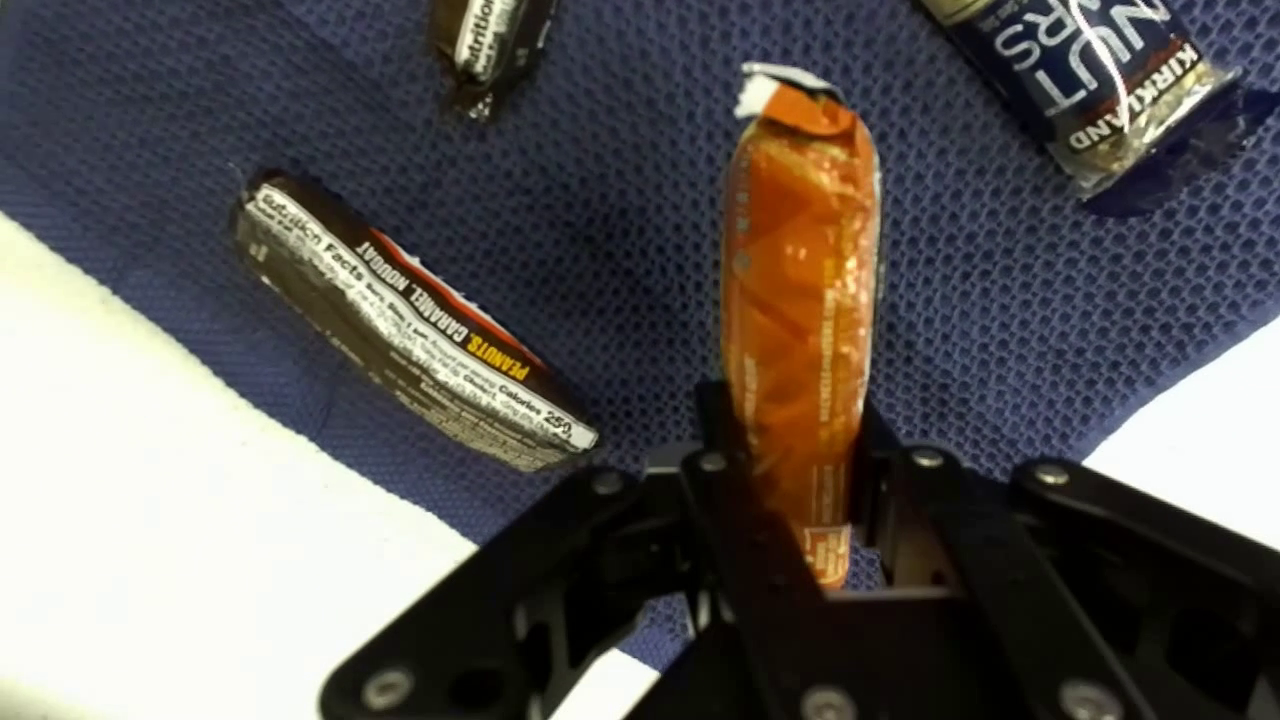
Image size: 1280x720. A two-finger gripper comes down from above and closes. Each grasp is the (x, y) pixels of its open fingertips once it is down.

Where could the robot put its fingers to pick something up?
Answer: [[378, 400], [484, 247]]

